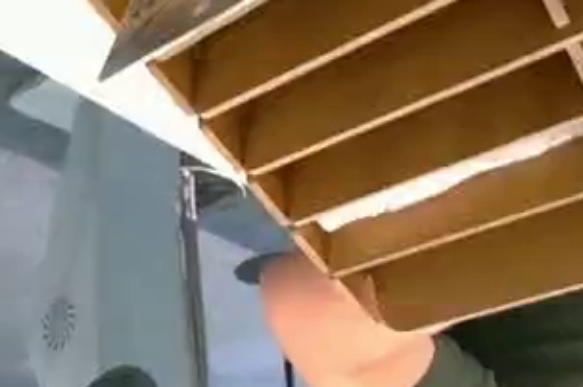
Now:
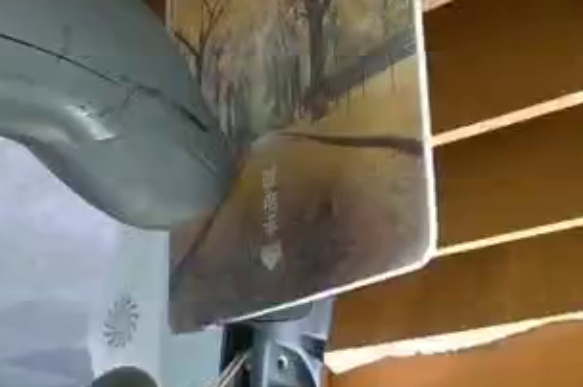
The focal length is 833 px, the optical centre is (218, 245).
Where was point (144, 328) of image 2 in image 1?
[82, 326]
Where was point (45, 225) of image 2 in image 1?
out of view
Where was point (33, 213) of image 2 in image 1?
out of view
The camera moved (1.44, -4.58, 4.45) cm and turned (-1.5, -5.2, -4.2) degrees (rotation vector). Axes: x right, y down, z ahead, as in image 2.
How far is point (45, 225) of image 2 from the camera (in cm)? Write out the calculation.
Match in image 1: out of view, so can't triangulate
Estimated depth ≈ 225.0 cm
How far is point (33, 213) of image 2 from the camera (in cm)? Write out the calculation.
Match in image 1: out of view, so can't triangulate
Estimated depth ≈ 217.9 cm
